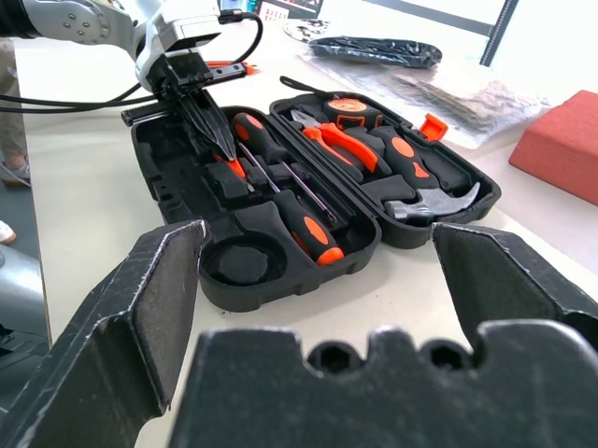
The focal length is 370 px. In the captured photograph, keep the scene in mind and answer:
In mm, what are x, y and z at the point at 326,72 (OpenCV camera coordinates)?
(50, -247, 617)

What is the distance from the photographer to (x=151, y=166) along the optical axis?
30.9cm

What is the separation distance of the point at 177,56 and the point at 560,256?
380mm

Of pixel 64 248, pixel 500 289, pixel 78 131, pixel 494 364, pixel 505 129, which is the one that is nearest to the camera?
pixel 494 364

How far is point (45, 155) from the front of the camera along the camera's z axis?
35.1 cm

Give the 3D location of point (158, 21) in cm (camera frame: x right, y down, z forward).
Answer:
(-11.2, -16.2, 30.1)

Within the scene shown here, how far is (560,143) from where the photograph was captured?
1.322 feet

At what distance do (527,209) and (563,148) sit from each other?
89 millimetres

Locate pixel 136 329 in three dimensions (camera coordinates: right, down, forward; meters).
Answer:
(-0.026, 0.018, 0.061)

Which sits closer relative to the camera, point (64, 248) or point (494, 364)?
point (494, 364)

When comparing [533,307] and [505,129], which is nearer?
[533,307]

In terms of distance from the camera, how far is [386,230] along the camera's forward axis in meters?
0.290

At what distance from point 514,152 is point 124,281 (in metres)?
0.480

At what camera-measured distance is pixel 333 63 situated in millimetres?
653

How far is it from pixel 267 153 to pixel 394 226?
5.44 inches

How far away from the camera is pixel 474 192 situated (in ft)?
1.075

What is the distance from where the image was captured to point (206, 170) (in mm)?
327

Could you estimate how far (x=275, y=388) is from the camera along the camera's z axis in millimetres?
46

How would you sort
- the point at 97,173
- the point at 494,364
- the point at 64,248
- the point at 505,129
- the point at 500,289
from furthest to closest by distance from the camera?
1. the point at 505,129
2. the point at 97,173
3. the point at 64,248
4. the point at 500,289
5. the point at 494,364

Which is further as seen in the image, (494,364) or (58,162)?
(58,162)

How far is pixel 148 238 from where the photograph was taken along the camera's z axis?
78 mm

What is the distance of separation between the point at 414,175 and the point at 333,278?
5.61 inches

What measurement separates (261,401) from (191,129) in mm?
340
